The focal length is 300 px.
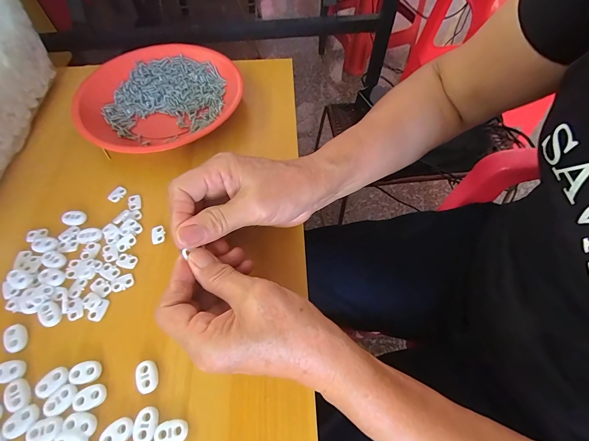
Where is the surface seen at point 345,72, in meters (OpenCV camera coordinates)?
(0.211, -0.617, 1.265)

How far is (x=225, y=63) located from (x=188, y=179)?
0.763 ft

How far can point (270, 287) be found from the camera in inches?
7.58

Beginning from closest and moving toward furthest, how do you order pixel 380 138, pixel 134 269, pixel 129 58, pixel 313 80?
pixel 134 269
pixel 380 138
pixel 129 58
pixel 313 80

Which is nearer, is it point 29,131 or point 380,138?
point 380,138

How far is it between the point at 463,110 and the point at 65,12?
1271mm

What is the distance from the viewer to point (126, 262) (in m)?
0.271

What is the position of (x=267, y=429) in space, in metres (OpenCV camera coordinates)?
(-0.019, 0.150, 0.209)

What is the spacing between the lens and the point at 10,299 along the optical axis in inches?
9.92

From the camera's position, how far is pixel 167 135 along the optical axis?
0.355 meters

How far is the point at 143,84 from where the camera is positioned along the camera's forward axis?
1.281 ft

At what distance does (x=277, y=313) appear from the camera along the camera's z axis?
0.184 m

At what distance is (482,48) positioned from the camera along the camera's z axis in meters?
0.279

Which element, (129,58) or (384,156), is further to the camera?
(129,58)

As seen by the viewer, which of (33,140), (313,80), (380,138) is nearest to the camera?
(380,138)

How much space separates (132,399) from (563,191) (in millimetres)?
348

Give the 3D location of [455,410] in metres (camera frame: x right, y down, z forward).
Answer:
(0.108, 0.128, 0.198)

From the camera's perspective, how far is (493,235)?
0.353 metres

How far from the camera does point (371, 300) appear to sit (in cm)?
39.8

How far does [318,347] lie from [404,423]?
0.220 feet

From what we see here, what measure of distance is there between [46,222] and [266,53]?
117.2 centimetres

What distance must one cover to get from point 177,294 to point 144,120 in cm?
26.5

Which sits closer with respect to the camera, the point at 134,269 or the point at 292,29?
the point at 134,269
